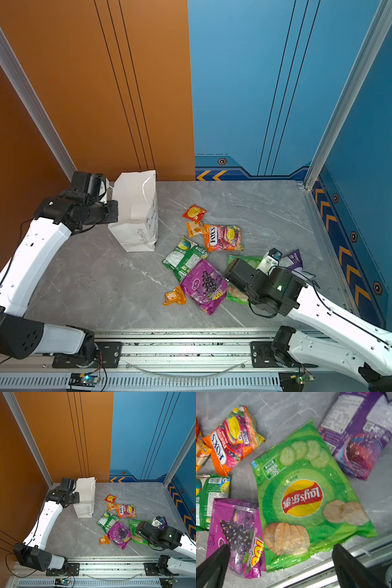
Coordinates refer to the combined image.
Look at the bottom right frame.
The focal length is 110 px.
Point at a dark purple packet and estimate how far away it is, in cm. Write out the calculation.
Pixel: (365, 434)
Edges: (337, 400), (391, 437)
Size in the image = √((391 − 337)² + (437 − 400)²) = 65 px
True size ≈ 11.2 cm
Depth = focal length × true size / size in the image = 110 × 11.2 / 65 = 19.0 cm
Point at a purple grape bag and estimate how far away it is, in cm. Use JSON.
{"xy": [237, 533], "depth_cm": 22.3}
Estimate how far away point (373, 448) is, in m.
0.186
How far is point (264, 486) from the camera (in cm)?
25.1
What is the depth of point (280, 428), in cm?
27.5
